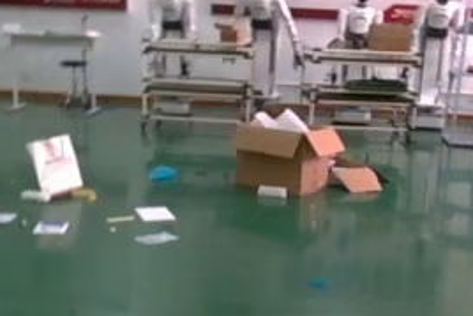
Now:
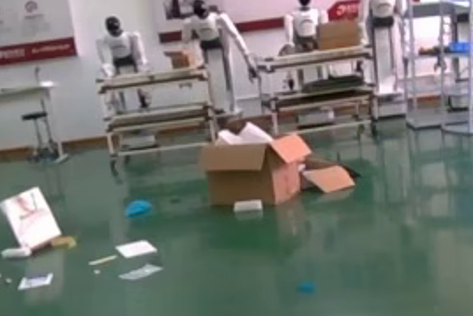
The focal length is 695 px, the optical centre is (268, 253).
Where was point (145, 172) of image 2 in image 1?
[174, 139]
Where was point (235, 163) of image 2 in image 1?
[268, 147]
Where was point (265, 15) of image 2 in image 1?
[321, 4]
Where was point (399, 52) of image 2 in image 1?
[447, 65]
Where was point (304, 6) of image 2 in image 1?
[361, 2]
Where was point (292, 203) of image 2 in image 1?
[315, 197]
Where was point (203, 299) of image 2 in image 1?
[213, 276]
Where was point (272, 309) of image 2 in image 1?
[280, 299]
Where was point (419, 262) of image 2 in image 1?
[433, 278]
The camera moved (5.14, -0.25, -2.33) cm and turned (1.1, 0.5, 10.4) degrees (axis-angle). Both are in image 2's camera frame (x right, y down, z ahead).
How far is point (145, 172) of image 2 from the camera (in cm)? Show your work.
In image 1: (174, 139)
Lens distortion: small
Corrected for the turn = (174, 139) rotated by (-1.1, -0.5, -10.4) degrees = (150, 172)
Shift in x = 150 - 145 = 5 px, too small to triangulate
Depth by eye ≈ 593.9 cm
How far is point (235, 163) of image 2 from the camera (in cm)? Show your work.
In image 1: (268, 147)
Lens distortion: small
Corrected for the turn = (268, 147) rotated by (-1.1, -0.5, -10.4) degrees = (244, 163)
Shift in x = 244 - 235 = 9 px, too small to triangulate
Depth by eye ≈ 431.9 cm
